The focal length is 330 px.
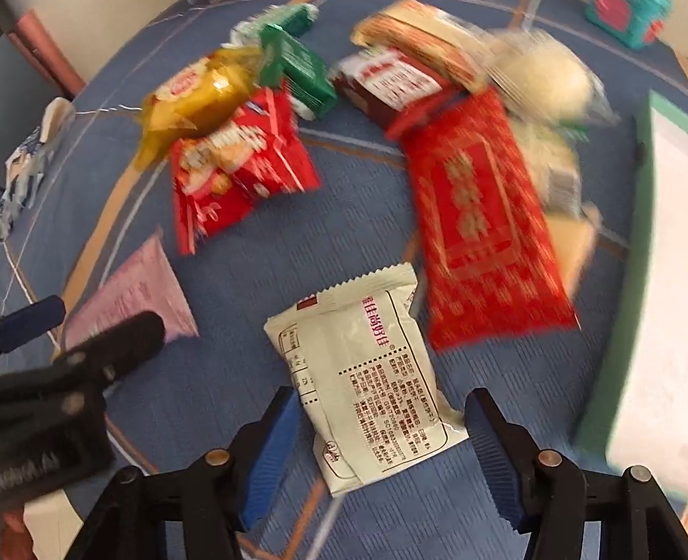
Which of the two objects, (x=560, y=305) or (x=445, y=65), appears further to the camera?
(x=445, y=65)

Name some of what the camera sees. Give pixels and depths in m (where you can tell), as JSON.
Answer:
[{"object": "long red pack", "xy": [478, 227], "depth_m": 0.116}, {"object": "teal box", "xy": [626, 2]}, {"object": "red crinkled pack", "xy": [239, 164], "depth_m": 0.134}, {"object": "cream-white pack", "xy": [368, 378]}]

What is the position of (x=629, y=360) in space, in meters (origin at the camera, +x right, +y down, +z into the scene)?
(0.113, 0.030, 0.092)

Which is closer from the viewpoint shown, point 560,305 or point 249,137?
point 560,305

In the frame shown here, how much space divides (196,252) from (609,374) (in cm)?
20.7

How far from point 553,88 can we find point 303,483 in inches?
8.30

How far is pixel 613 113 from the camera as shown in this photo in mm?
142

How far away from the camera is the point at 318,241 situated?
0.150m

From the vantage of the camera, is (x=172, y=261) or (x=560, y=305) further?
(x=172, y=261)

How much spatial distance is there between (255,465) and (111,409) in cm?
13.9

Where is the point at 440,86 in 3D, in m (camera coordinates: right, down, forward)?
(0.046, -0.100, 0.143)

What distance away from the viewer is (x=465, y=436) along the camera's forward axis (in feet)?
0.350

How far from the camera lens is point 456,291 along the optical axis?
0.119 m

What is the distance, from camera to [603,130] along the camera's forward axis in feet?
0.460

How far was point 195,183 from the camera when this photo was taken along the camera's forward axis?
139mm

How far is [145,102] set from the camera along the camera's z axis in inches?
6.56

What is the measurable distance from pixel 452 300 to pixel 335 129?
0.383ft

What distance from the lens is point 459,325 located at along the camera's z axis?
0.118m
